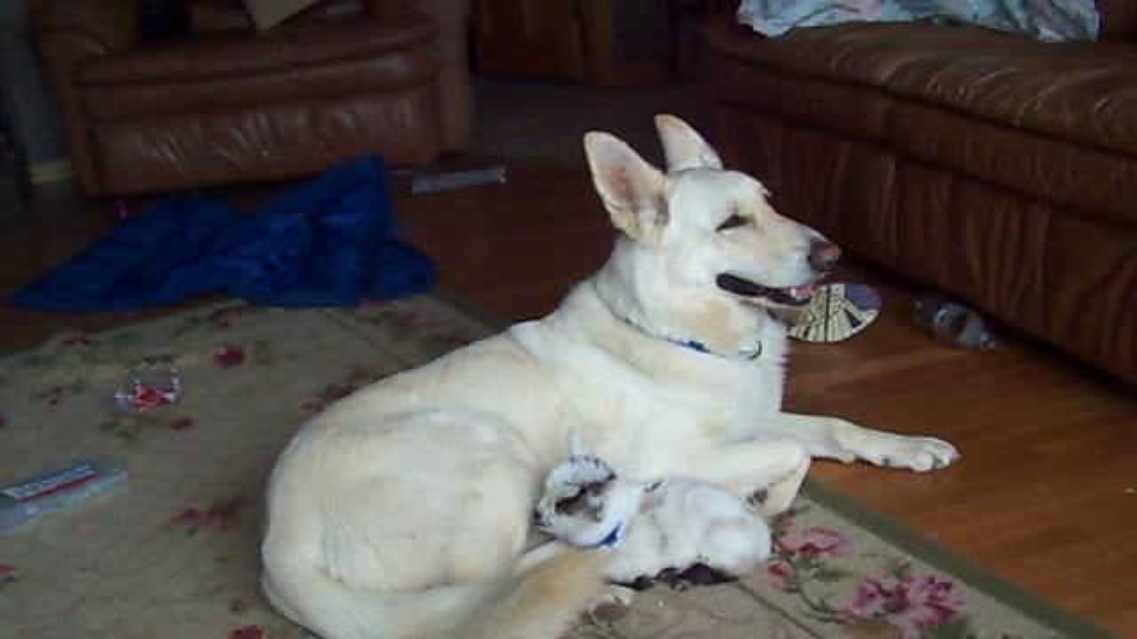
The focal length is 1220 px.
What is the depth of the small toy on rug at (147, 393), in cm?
266.6
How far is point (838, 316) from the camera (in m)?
2.719
